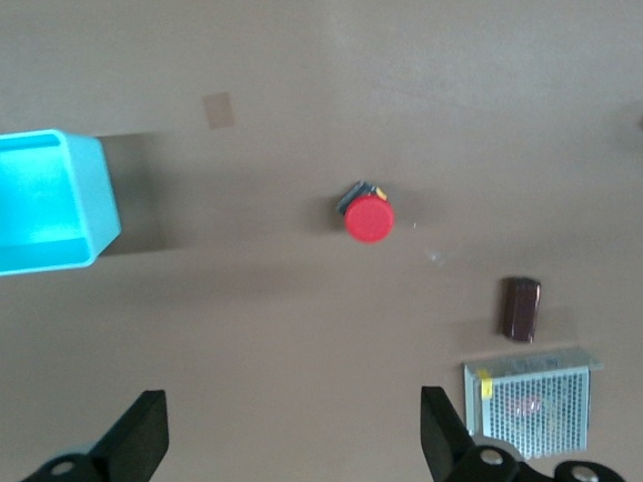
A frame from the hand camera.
1. Is it the case that the surface at 66,438 lies farther from the camera than the surface at 628,68?
Yep
2. i need the depth for the surface at 291,94
Measure in cm. A rough figure will do. Don't use digits.
Thirty-eight centimetres
3. what's the real distance the surface at 291,94 to the surface at 6,112
Measure in cm. A rough figure will do. Don't use digits.
Twenty-five centimetres
4. How far does the camera sit from the surface at 314,78 in cm? A rough figure will do. Don't use digits.
Thirty-eight centimetres
